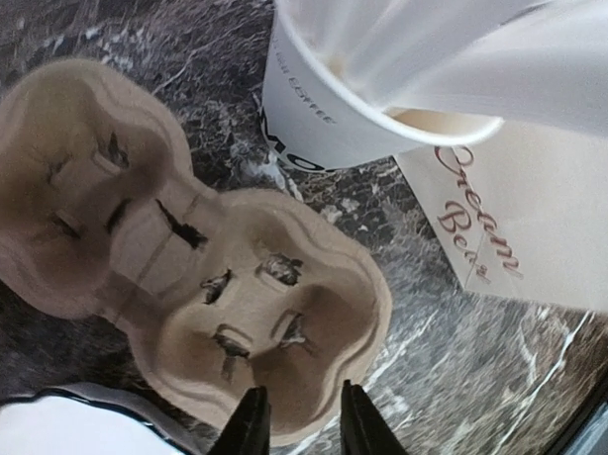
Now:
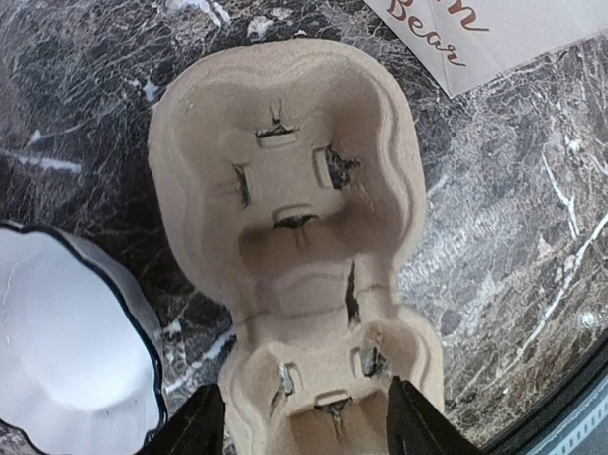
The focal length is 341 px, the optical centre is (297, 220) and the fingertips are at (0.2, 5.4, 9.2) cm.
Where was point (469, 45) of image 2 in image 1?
[501, 275]
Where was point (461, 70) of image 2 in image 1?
[485, 282]
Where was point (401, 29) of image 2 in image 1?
[444, 236]
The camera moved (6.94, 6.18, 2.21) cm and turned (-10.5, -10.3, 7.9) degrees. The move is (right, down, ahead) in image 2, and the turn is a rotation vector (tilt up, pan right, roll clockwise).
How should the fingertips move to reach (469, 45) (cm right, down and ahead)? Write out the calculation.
Match in image 1: (501, 275)
Lens distortion: too large to triangulate
Depth by eye ≈ 12.4 cm
Right of the camera ≈ 7.7 cm
Down from the camera ≈ -7.8 cm
From the fingertips = (right, down, depth) - fingertips = (7.7, -7.8, 12.4) - (0.2, 5.4, 9.2) = (7.5, -13.2, 3.2) cm
Between the fingers? no
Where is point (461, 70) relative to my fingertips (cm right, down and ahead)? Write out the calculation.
Match in image 1: (485, 282)
Lens distortion: too large to triangulate
Depth by eye ≈ 14.3 cm
Right of the camera ≈ 8.1 cm
Down from the camera ≈ -7.4 cm
From the fingertips = (right, down, depth) - fingertips = (8.1, -7.4, 14.3) - (0.2, 5.4, 9.2) = (7.9, -12.8, 5.1) cm
Between the fingers? no
